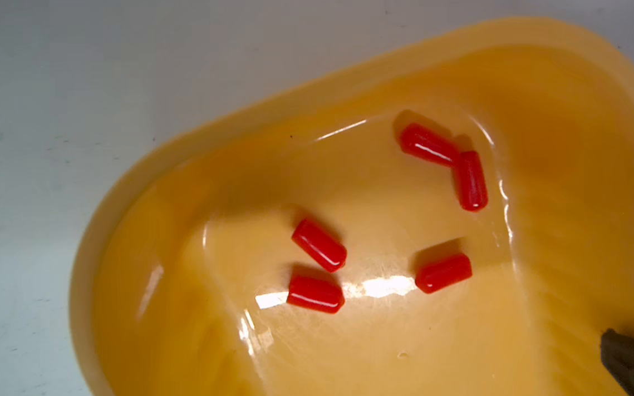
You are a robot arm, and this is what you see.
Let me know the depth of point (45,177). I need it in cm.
14.7 cm

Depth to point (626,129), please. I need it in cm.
10.2 cm

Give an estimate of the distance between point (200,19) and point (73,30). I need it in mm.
42 mm

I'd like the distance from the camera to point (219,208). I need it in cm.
15.2 cm

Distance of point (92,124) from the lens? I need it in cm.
14.4 cm

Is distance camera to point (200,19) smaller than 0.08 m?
No

